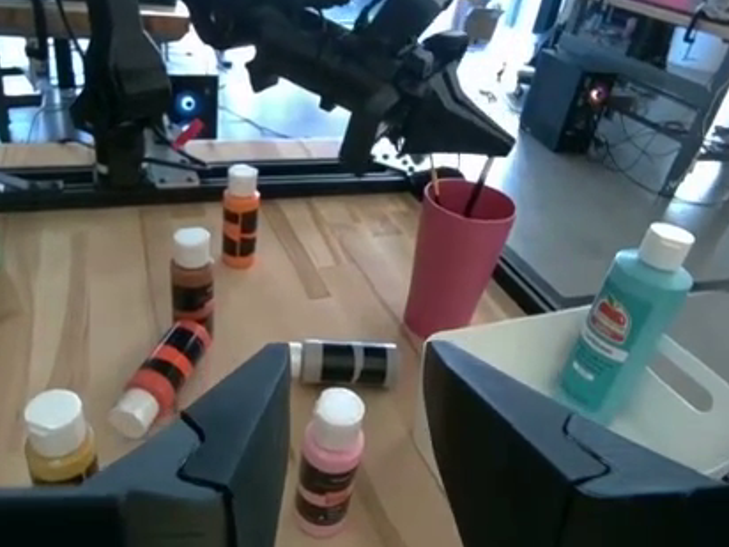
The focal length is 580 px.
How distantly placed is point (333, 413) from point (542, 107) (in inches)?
138.66

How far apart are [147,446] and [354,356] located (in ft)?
1.253

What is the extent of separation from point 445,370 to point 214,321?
42.3 centimetres

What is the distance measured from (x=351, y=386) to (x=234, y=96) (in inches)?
132.28

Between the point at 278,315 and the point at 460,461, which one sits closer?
the point at 460,461

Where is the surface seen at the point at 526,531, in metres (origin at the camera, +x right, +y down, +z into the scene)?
(0.020, 0.032, 0.074)

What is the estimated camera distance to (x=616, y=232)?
2.756 metres

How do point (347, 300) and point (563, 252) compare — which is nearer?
point (347, 300)

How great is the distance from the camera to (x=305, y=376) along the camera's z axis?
440 millimetres

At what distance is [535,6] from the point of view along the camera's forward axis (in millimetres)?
4804

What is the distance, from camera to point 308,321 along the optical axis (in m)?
0.521

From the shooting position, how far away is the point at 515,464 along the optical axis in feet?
0.247

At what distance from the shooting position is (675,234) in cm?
39.4

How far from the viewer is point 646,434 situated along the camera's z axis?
1.482 ft

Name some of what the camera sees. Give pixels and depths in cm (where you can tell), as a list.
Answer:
- small pink bottle (331, 461): 31.2 cm
- thin brush handle (430, 161)

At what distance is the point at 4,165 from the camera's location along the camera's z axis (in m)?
0.655

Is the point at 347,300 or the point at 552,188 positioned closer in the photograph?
the point at 347,300

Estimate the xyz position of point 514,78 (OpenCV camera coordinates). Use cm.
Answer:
(105.0, -138.1, 417.3)
